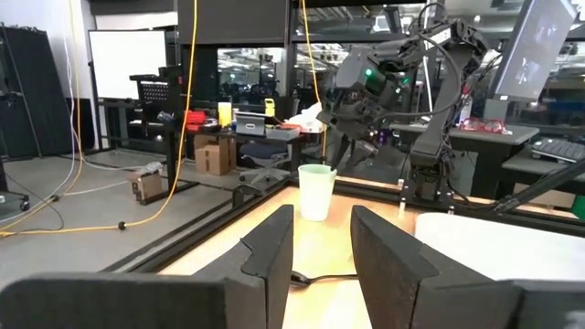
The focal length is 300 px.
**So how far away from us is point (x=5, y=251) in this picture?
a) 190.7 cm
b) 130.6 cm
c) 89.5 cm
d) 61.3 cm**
a

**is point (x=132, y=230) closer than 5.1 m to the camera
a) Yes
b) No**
a

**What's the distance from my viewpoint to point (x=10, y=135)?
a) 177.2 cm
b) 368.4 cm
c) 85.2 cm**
b

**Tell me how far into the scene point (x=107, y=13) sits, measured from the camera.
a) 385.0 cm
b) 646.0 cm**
a

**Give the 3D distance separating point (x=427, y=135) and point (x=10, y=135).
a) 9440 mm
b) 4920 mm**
b

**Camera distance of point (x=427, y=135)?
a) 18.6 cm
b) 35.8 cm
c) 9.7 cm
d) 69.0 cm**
d

